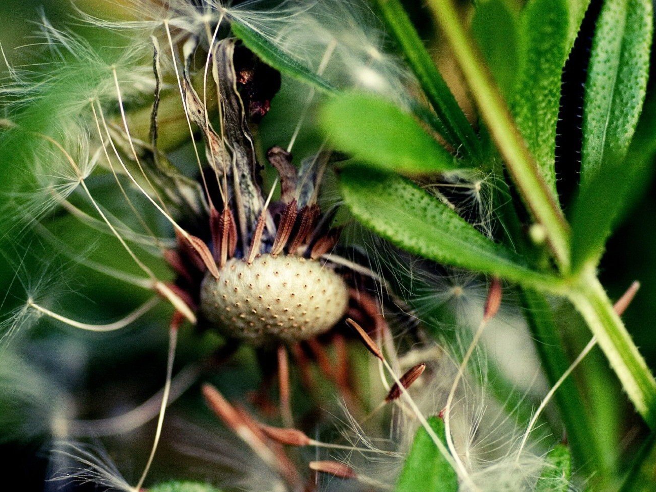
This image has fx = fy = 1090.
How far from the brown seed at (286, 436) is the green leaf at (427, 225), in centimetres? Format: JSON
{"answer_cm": 2.0}
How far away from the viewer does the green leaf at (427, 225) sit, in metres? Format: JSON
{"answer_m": 0.065}
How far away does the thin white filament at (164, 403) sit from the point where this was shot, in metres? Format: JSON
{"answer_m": 0.078}
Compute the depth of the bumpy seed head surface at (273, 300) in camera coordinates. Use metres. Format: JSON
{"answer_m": 0.073}
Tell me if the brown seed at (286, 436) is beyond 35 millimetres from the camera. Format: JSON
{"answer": true}
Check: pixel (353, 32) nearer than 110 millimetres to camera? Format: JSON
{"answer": true}
